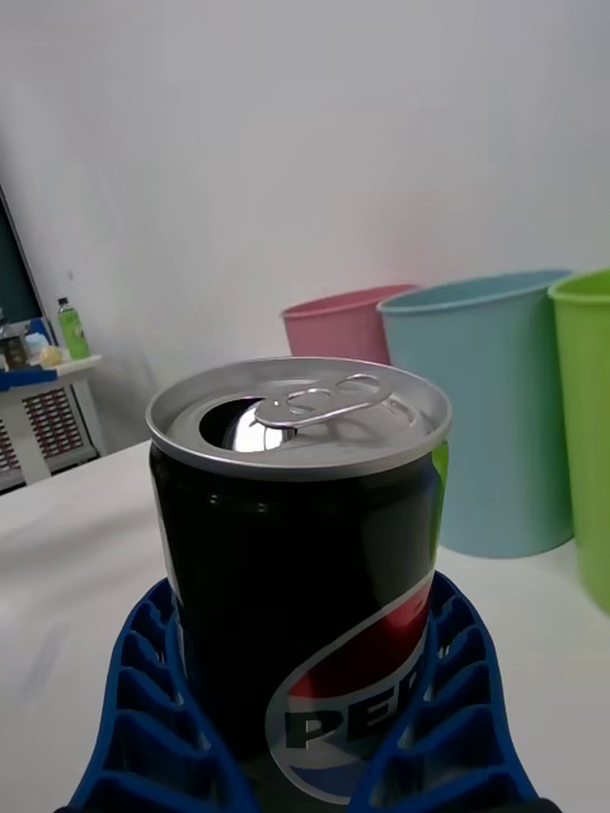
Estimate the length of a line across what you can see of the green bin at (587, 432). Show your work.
True size ≈ 22.2 cm
Edges: (579, 276), (579, 574)
Apparent size = 574 − 276 = 298 px
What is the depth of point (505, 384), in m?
0.373
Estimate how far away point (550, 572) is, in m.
0.394
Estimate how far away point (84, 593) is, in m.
0.507
